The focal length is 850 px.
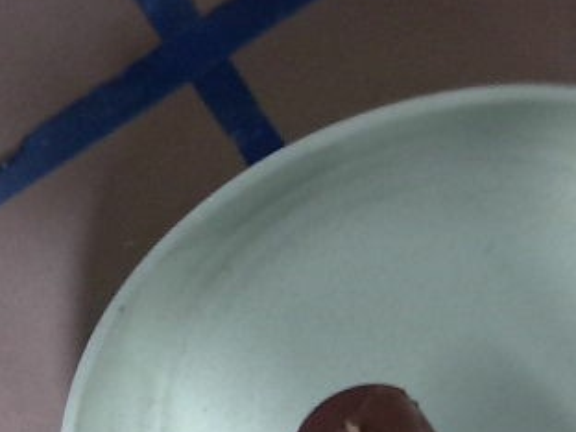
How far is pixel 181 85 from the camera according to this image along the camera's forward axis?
0.585ft

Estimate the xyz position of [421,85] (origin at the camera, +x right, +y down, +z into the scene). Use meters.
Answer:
(0.029, -0.028, 0.183)

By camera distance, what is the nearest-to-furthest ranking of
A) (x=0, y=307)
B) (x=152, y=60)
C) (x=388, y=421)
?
1. (x=388, y=421)
2. (x=152, y=60)
3. (x=0, y=307)

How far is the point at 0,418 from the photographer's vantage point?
211 millimetres

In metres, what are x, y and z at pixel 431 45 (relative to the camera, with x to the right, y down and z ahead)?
(0.030, -0.036, 0.179)

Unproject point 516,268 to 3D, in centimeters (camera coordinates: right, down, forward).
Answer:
(5.5, 1.3, 20.3)

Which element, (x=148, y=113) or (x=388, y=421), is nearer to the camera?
(x=388, y=421)

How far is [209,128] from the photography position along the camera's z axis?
0.600 ft

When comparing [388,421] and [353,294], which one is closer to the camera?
[388,421]

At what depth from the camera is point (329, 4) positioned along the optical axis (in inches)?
6.82

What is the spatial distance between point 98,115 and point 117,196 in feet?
0.061

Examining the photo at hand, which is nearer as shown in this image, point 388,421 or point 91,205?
point 388,421

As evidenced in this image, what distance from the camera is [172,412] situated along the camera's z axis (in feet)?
0.679

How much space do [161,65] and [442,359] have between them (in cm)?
10.0

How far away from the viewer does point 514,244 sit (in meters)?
0.200

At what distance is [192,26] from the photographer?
0.569 ft

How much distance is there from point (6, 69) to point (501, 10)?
0.332ft

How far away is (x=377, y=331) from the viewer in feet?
0.680

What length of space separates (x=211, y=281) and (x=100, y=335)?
28mm

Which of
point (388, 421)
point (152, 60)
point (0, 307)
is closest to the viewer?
point (388, 421)

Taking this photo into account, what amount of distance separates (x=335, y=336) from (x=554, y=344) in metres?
0.057

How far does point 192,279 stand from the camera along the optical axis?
0.189 metres

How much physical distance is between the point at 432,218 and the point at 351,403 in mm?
57
